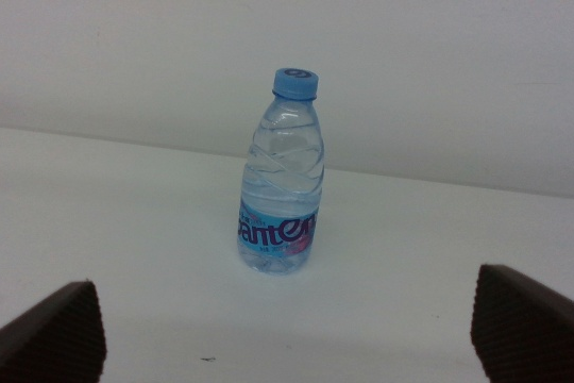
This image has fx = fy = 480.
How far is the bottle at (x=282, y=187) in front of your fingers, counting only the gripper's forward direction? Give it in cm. 22.9 centimeters
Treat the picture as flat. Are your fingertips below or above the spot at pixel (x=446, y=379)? above
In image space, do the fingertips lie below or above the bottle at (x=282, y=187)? below
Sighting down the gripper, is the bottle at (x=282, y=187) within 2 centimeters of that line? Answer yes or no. no
